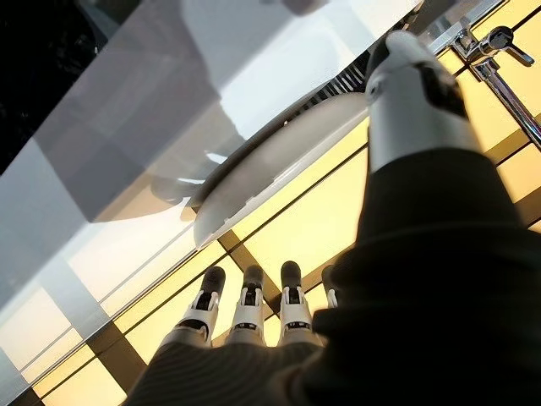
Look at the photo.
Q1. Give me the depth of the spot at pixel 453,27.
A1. About 52.6 cm

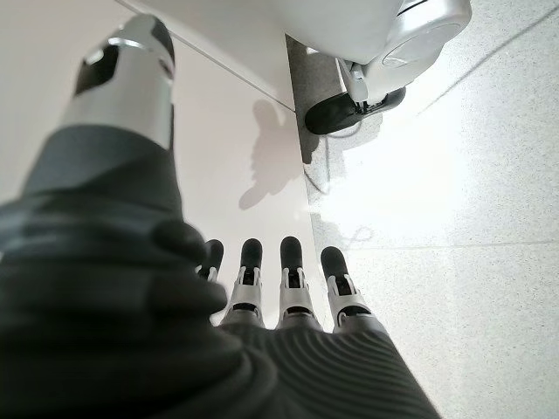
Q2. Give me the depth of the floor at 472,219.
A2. About 49.1 cm

